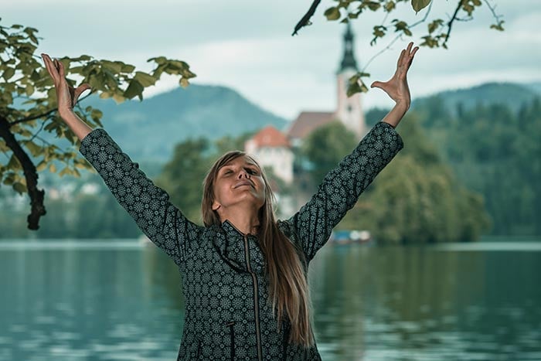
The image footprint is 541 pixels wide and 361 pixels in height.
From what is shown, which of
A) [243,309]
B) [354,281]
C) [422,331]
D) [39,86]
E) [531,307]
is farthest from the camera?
[354,281]

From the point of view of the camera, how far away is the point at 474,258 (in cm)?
6881

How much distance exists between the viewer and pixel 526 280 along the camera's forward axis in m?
46.2

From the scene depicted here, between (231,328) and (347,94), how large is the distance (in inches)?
161

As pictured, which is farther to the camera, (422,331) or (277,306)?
(422,331)

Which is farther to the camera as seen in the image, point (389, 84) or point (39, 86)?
point (39, 86)

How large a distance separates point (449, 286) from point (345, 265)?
832 inches

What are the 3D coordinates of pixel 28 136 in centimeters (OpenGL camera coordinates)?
(-145, 26, -759)

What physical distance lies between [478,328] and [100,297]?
15242mm

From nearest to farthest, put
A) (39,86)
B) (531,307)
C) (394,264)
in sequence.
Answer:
(39,86) → (531,307) → (394,264)

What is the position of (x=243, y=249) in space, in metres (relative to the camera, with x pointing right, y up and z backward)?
(-0.08, -0.21, -3.80)

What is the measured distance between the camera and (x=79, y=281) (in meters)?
49.2

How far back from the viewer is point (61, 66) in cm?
410

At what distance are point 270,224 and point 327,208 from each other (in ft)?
0.70

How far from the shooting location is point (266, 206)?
12.8 ft

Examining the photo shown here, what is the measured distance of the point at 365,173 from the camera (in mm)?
3990

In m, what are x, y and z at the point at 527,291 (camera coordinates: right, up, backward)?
(8.07, -3.49, -39.75)

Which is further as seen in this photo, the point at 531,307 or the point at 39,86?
the point at 531,307

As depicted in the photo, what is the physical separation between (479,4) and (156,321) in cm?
2311

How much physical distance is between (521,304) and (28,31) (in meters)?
29.5

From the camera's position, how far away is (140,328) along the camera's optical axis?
1106 inches

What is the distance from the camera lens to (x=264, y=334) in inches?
147

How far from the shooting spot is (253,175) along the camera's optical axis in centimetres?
391
